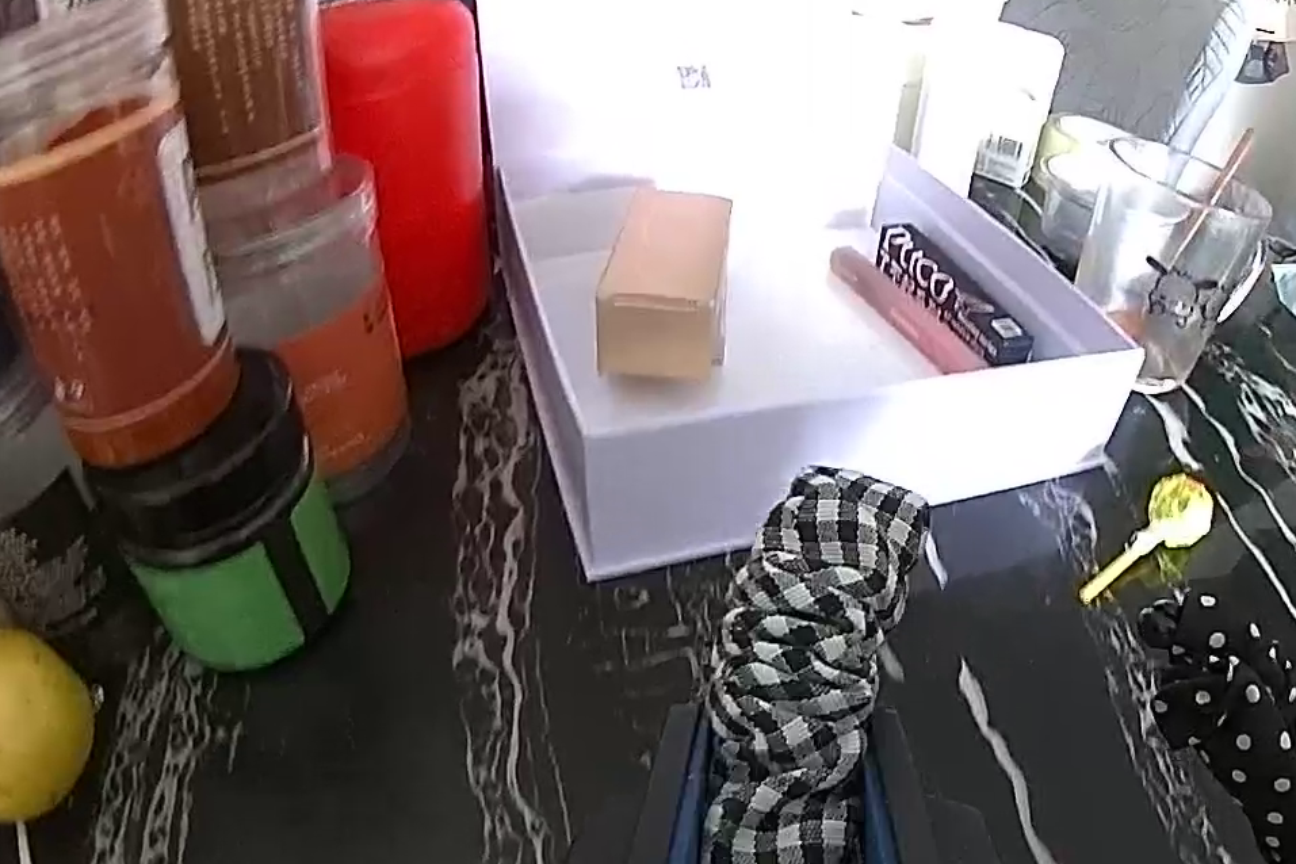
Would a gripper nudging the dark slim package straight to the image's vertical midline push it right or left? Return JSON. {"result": "left"}
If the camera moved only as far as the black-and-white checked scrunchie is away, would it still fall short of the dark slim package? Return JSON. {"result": "yes"}
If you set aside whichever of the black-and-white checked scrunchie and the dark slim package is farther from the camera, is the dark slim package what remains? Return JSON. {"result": "no"}
